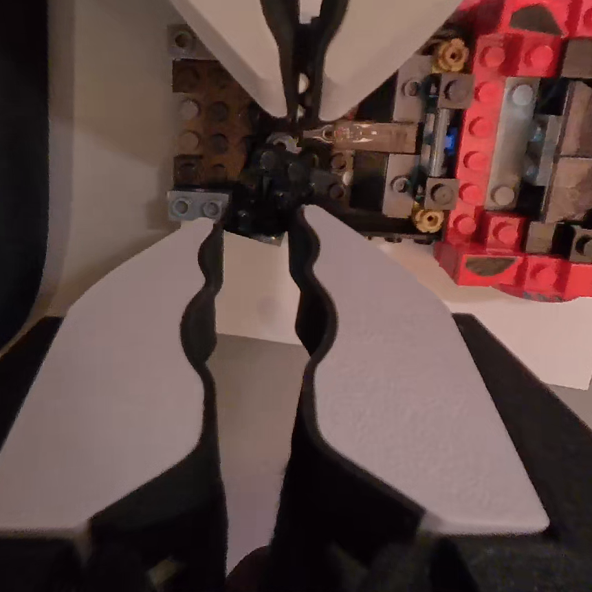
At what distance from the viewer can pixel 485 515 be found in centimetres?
6.7

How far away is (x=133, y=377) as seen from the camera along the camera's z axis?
82 millimetres

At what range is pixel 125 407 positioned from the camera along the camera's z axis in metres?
0.077

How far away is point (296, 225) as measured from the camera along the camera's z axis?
122 mm

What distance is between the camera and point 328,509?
7.5 centimetres

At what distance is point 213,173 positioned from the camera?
0.148m

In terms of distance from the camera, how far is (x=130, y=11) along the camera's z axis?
0.141 meters

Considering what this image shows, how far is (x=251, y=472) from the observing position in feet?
0.638

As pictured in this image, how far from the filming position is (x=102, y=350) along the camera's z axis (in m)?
0.086
